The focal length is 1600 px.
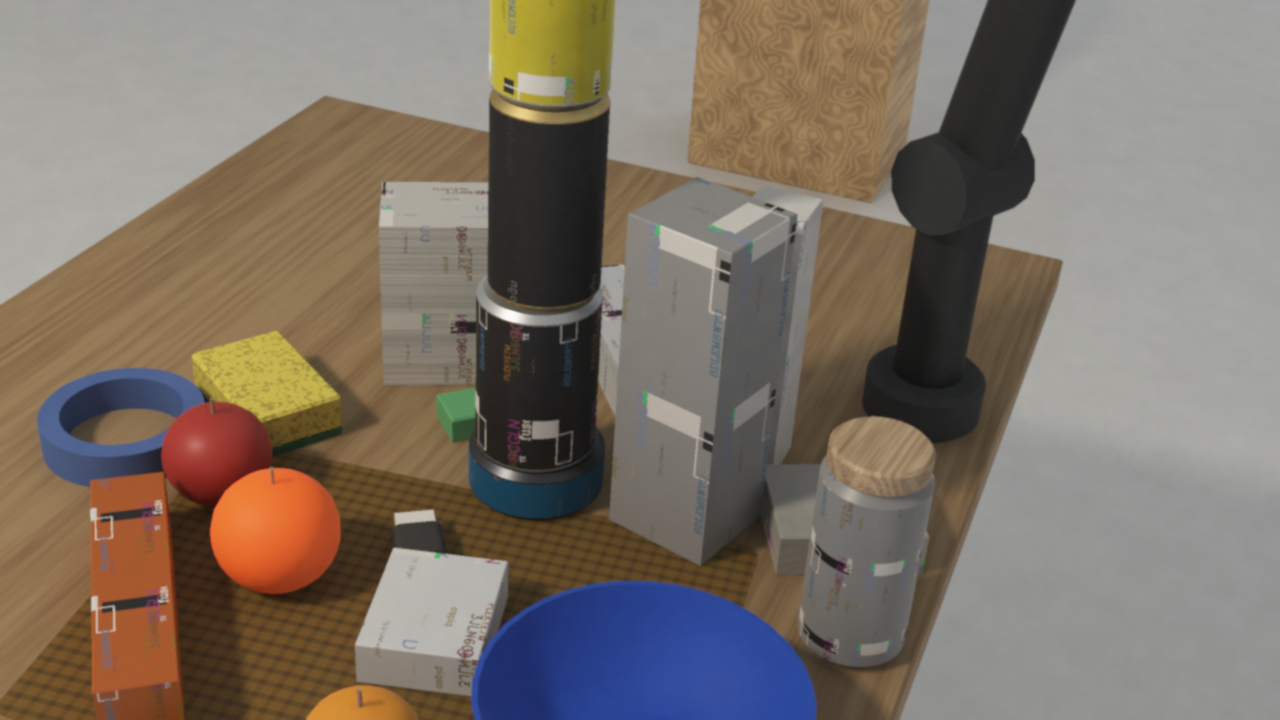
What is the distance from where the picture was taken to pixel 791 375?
1.01 metres

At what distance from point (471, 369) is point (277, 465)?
0.15 metres

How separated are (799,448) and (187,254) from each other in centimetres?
51.0

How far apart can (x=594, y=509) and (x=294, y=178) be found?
0.52 m

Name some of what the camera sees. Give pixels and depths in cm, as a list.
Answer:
- sponge (271, 389): 103.0 cm
- can (546, 203): 86.9 cm

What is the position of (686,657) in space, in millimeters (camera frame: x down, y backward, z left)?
(159, -852, -25)

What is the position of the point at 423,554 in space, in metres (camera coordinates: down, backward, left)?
(0.110, -0.903, 0.123)

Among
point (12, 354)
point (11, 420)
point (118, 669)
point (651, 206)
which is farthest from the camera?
point (12, 354)

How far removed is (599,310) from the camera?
929mm

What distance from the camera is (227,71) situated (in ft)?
10.25

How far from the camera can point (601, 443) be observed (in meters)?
1.00

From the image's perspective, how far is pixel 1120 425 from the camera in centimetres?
223.3

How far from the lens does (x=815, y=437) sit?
3.531 ft

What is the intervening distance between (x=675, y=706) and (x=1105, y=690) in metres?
1.07

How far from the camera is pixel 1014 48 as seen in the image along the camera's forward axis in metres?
0.93

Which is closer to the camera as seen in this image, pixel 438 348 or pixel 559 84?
pixel 559 84

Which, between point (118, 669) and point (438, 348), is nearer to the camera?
point (118, 669)

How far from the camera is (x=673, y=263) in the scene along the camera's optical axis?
86.8 cm
